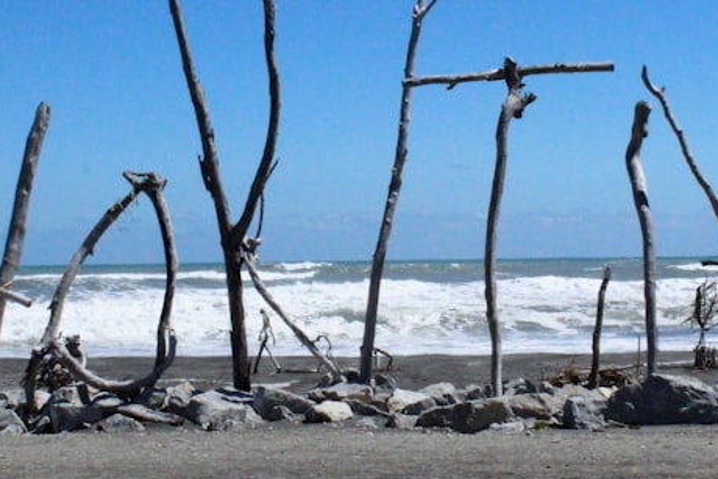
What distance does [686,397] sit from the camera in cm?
1408

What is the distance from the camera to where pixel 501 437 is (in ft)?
43.4

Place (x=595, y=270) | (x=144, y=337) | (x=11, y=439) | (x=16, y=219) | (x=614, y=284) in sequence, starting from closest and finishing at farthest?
(x=11, y=439), (x=16, y=219), (x=144, y=337), (x=614, y=284), (x=595, y=270)

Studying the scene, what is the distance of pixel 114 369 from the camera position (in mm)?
23783

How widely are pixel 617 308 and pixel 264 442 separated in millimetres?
27823

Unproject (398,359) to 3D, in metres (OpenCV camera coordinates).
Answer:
(0.66, 1.98, 24.38)

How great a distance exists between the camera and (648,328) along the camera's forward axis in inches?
638

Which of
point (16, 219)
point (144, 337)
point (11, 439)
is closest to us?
point (11, 439)

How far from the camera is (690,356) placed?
24522 mm

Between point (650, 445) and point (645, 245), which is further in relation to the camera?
point (645, 245)

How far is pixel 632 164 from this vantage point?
16.4 metres

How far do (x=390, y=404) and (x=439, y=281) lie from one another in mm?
44136

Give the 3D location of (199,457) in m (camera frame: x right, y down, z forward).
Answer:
(-1.27, 1.75, 12.02)

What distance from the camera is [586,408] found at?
46.6 feet

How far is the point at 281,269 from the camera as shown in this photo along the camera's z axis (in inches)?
2782

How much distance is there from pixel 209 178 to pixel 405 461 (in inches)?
226

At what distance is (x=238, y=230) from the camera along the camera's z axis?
1647 centimetres

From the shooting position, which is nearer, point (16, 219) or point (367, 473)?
point (367, 473)

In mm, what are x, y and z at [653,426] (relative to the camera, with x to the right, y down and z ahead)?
(2788, 1779, 13896)

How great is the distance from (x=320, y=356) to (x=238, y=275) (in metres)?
1.35

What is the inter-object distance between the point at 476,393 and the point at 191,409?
333 centimetres

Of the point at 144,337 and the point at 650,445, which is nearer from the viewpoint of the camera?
the point at 650,445

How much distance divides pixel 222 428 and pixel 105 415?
126cm
